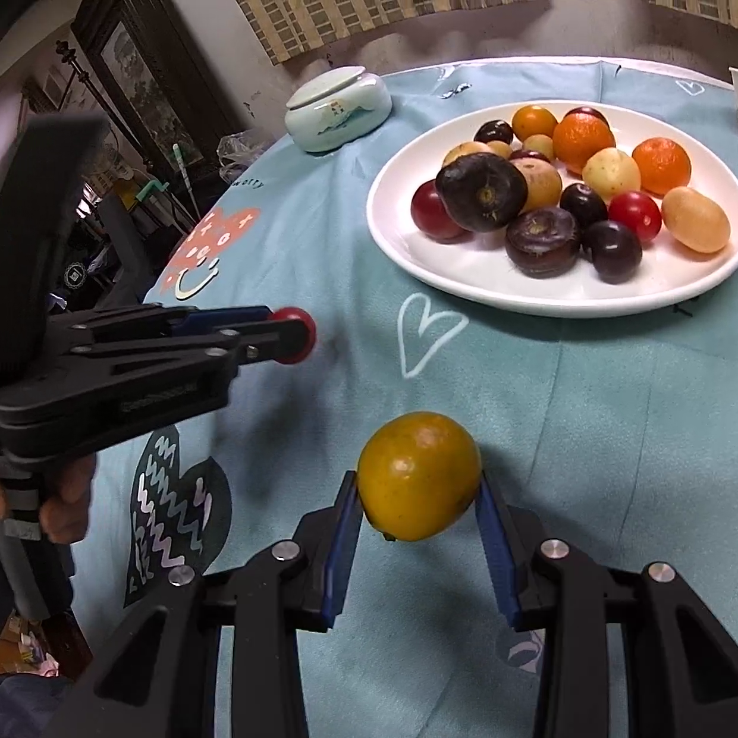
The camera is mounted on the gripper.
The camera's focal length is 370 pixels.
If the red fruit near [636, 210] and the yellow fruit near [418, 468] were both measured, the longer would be the yellow fruit.
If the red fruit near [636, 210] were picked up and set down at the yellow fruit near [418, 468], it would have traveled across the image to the left.
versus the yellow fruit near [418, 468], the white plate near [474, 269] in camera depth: farther
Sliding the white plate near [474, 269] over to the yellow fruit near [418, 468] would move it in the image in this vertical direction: down.
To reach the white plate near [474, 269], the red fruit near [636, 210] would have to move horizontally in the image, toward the left.
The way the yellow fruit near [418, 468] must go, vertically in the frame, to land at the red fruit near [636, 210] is up.
